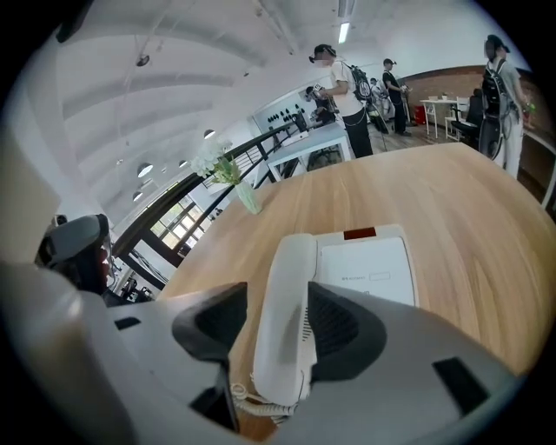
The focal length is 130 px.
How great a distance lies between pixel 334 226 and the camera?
0.263 metres

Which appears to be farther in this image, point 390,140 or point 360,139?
point 390,140

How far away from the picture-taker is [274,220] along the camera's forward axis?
390 millimetres

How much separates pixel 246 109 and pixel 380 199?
22.596ft

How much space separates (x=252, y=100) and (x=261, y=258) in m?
6.817

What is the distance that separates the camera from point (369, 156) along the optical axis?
1.345 ft

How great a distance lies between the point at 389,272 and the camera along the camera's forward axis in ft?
0.352

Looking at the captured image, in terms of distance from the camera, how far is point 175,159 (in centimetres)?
578.4

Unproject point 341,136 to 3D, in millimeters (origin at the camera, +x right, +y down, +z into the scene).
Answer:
(507, -663, 876)

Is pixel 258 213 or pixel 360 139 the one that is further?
pixel 360 139

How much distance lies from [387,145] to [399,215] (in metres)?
2.902

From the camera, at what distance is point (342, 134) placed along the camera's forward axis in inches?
35.29

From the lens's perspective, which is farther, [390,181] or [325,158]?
[325,158]

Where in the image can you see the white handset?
[287, 314]

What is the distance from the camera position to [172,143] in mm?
4798

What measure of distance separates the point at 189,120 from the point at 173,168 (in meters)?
2.870

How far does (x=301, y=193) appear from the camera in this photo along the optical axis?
1.427 feet

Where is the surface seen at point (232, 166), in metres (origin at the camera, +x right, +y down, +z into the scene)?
(-0.139, -0.165, 0.372)
